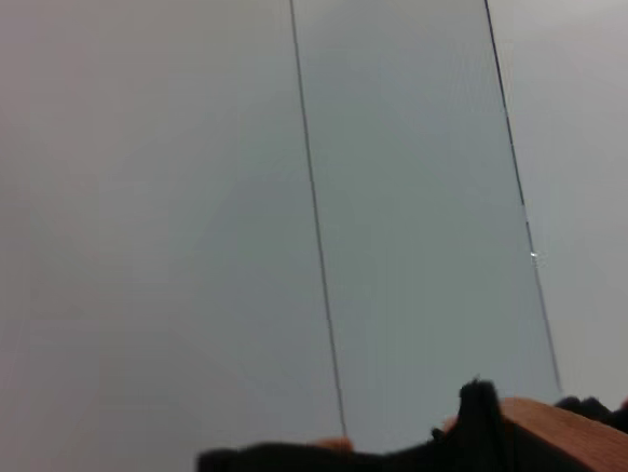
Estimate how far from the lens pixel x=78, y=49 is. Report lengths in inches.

20.2 in.

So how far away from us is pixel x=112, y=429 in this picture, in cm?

46.6 cm.

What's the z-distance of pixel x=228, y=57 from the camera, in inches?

24.3 in.

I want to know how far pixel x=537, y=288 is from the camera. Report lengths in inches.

33.1 in.

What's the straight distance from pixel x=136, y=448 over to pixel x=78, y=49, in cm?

30.7 cm.

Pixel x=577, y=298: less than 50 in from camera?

Yes.

